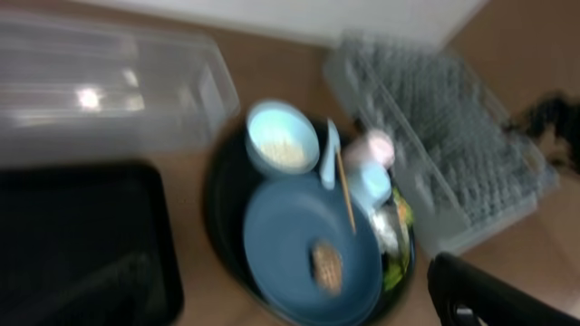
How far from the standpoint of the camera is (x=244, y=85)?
54.9 centimetres

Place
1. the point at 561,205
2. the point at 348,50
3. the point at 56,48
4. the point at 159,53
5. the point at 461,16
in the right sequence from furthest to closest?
the point at 461,16 → the point at 561,205 → the point at 348,50 → the point at 159,53 → the point at 56,48

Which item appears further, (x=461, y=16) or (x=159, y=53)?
(x=461, y=16)

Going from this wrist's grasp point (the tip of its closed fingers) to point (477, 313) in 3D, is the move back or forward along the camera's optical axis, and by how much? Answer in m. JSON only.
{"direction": "back", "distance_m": 0.021}

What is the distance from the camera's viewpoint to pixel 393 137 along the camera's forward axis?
1.820 ft

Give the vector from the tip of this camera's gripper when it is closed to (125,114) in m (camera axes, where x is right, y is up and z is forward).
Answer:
(-0.174, 0.085, 0.212)

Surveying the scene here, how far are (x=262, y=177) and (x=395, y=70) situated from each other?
0.469m

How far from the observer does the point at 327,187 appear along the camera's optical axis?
1.502 feet

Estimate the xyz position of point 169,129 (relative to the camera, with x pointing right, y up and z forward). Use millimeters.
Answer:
(-151, 43, 360)

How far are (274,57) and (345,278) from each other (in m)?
0.464

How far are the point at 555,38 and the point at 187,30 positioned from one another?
2.934 ft

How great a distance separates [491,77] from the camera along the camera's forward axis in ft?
2.831

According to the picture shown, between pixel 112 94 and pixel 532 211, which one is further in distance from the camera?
pixel 532 211

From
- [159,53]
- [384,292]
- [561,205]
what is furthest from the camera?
[561,205]

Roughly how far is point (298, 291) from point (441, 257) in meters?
0.324

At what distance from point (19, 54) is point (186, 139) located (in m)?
0.199

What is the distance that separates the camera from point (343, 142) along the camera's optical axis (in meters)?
0.579

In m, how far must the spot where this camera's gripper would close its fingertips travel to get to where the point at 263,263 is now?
0.301

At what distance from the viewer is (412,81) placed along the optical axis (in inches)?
28.84

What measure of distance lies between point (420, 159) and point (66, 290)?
0.519 meters

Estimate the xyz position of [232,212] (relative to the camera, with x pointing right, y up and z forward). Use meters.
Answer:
(-0.081, -0.066, 0.399)

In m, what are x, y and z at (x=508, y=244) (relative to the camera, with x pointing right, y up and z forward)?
(0.492, -0.185, 0.663)

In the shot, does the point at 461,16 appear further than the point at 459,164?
Yes

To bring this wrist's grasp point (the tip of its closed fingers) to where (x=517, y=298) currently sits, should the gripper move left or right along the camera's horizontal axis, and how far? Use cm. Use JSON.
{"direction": "right", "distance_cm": 5.0}

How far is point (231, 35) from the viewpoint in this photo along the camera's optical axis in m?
0.609

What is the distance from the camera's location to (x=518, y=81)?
2.659 feet

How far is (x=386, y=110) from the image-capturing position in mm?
566
